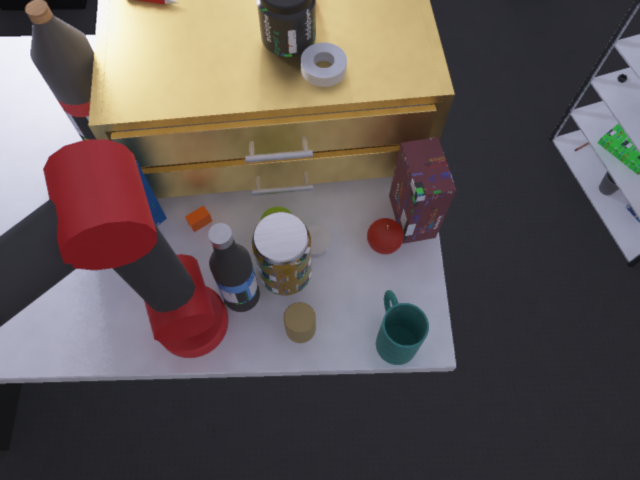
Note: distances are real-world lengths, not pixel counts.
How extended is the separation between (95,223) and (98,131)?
1.263 ft

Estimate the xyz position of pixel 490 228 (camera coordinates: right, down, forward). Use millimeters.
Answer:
(612, -41, 2029)

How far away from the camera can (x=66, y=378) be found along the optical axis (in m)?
0.881

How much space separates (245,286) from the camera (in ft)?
2.738

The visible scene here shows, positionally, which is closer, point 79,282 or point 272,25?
point 272,25

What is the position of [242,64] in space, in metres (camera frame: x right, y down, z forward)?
(-0.118, -0.268, 0.864)

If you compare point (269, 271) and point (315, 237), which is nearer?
point (269, 271)

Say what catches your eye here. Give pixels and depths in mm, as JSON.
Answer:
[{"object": "block", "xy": [198, 218], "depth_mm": 966}]

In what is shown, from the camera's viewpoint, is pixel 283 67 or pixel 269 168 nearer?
pixel 283 67

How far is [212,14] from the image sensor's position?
0.909m

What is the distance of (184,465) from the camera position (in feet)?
5.535

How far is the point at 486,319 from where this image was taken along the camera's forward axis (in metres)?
1.884

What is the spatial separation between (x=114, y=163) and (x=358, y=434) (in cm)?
140.1

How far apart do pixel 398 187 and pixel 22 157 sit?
2.279 ft

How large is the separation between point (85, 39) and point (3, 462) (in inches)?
55.31

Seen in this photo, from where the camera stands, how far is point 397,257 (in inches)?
38.00

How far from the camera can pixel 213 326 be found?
34.49 inches

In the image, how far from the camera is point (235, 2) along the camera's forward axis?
3.020 ft
